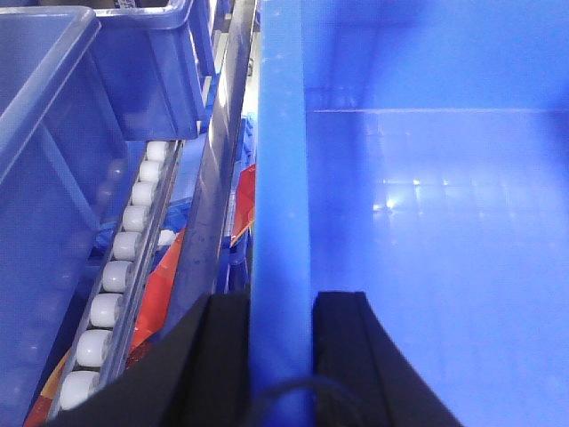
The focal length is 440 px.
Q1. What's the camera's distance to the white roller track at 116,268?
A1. 430 mm

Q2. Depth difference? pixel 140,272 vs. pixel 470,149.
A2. 109 mm

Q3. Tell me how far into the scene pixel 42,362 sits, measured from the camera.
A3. 340 mm

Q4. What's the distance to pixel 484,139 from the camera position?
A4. 329 mm

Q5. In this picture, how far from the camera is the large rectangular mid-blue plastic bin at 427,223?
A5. 297 mm

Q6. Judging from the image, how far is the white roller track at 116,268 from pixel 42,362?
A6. 110 mm

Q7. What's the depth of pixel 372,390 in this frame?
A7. 77 mm

